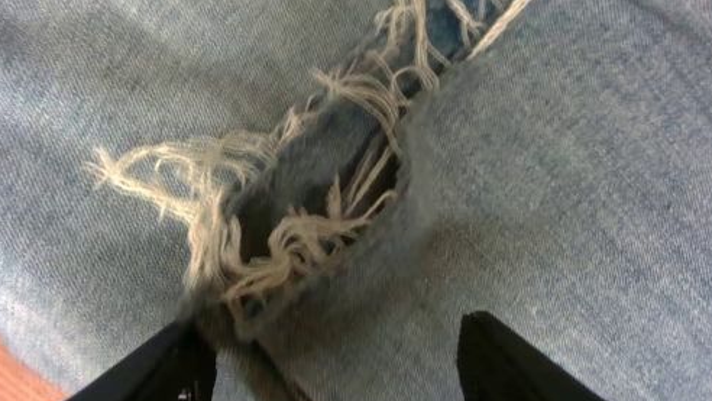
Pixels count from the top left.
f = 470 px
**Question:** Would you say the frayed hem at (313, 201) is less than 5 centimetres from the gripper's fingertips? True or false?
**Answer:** true

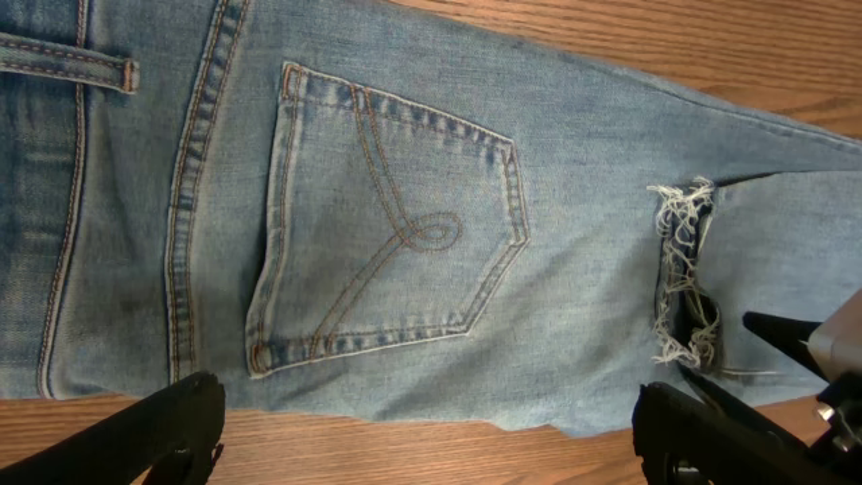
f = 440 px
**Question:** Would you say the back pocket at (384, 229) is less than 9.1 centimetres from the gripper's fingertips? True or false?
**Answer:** false

